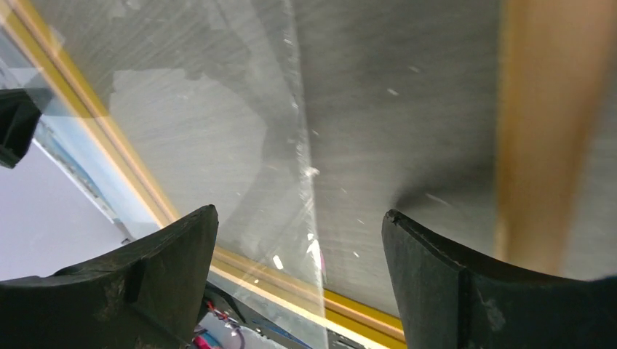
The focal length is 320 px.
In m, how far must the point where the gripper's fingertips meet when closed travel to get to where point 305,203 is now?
0.04

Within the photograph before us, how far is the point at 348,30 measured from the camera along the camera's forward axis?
0.11m

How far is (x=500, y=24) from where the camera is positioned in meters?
0.08

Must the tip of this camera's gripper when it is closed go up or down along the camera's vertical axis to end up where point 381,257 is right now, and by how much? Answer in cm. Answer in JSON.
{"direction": "down", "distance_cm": 2.8}

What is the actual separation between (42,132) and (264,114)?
0.46 meters

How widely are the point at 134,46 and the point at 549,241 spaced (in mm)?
230

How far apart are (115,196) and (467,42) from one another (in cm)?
47.8

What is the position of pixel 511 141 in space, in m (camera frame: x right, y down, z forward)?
(0.067, -0.012, 0.101)

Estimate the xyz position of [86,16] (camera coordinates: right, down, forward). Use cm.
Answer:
(-13.8, -10.2, 19.6)

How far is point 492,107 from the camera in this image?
0.10m

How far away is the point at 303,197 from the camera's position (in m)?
0.19

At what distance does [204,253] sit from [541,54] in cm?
13.3

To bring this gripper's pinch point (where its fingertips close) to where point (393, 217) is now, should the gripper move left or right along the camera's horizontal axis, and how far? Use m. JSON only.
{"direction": "right", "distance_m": 0.041}

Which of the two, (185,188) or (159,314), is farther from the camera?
(185,188)

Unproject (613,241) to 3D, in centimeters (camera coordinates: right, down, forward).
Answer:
(10.2, 2.1, 10.3)

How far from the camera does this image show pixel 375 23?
0.10 metres

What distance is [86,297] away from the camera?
61mm

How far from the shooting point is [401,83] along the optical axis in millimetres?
110

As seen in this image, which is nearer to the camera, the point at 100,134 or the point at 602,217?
the point at 602,217

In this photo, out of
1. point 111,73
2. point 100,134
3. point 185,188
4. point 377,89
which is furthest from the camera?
point 100,134

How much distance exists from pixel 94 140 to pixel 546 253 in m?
0.40

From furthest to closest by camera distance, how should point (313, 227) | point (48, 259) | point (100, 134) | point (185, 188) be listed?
point (48, 259)
point (100, 134)
point (185, 188)
point (313, 227)

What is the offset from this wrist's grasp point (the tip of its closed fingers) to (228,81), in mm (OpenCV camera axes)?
(-36, -68, 10)

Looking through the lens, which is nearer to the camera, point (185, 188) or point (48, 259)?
point (185, 188)

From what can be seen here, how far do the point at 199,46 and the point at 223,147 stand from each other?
0.215 feet

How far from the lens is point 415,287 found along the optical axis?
10.7cm

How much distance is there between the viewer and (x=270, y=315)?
0.38 m
